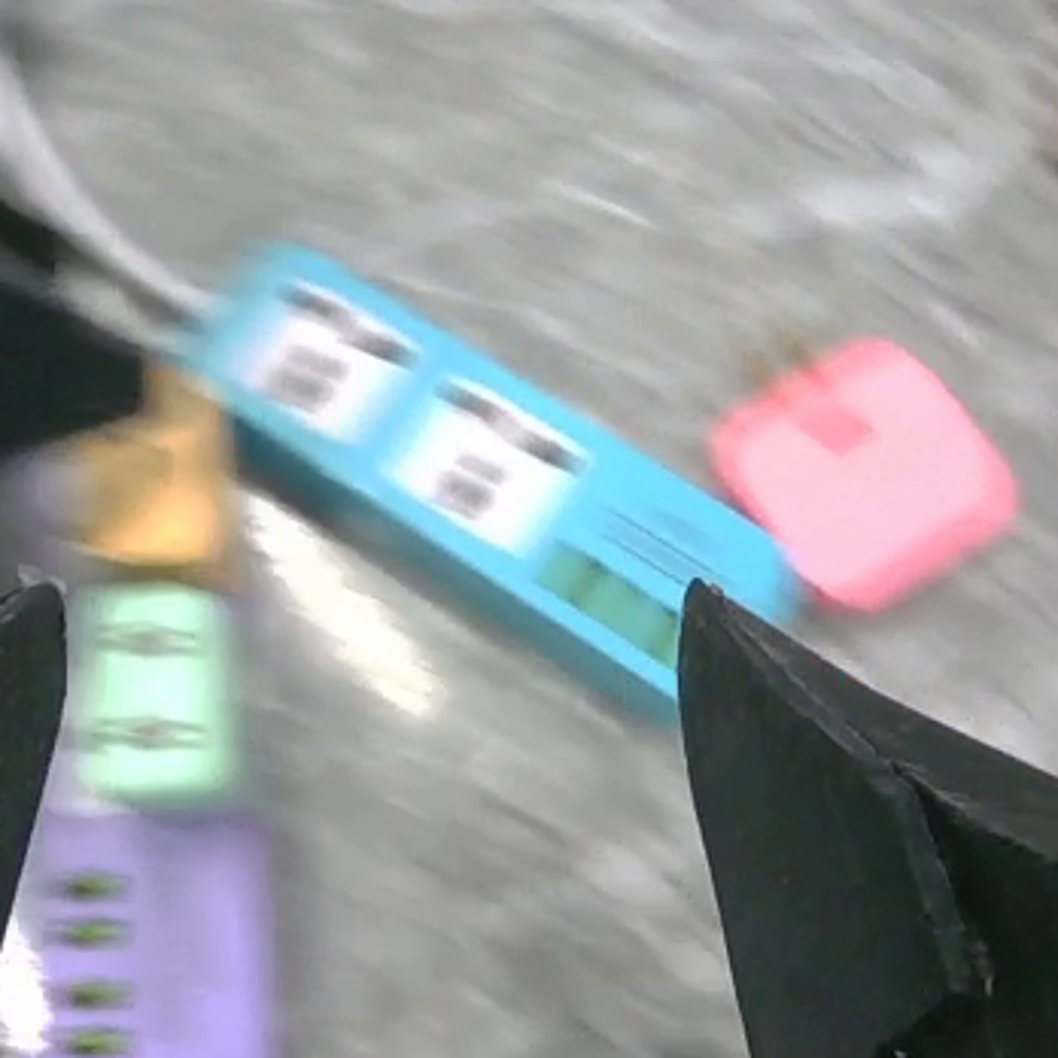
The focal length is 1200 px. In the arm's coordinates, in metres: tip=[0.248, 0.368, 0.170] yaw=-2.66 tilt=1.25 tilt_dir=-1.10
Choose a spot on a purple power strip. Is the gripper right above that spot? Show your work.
Purple power strip: at (156, 910)
Spot straight below the gripper: (385, 780)
Error right in the image ≈ -0.048 m
Error up in the image ≈ -0.032 m
Image right, in the arm's axes = (cos(yaw), sin(yaw)) = (cos(-2.66), sin(-2.66)) = (-0.886, -0.463)
Image up, in the arm's axes = (-sin(yaw), cos(yaw)) = (0.463, -0.886)
Move = error right × image right + error up × image up = -0.048 × (-0.886, -0.463) + (-0.032) × (0.463, -0.886) = (0.028, 0.051) m
Goal = tip + move = (0.248, 0.368) + (0.028, 0.051) = (0.276, 0.419) m
Distance to move = √(0.028² + 0.051²) = 0.058 m
Lined up (within 0.02 m)? 0.058 ≥ 0.02, so no
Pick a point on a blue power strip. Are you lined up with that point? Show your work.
Blue power strip: at (378, 424)
Spot straight below the gripper: (385, 780)
Error right in the image ≈ -0.001 m
Error up in the image ≈ 0.082 m
Image right, in the arm's axes = (cos(yaw), sin(yaw)) = (cos(-2.66), sin(-2.66)) = (-0.886, -0.463)
Image up, in the arm's axes = (-sin(yaw), cos(yaw)) = (0.463, -0.886)
Move = error right × image right + error up × image up = -0.001 × (-0.886, -0.463) + 0.082 × (0.463, -0.886) = (0.039, -0.072) m
Goal = tip + move = (0.248, 0.368) + (0.039, -0.072) = (0.287, 0.296) m
Distance to move = √(0.039² + (-0.072)²) = 0.082 m
Lined up (within 0.02 m)? 0.082 ≥ 0.02, so no
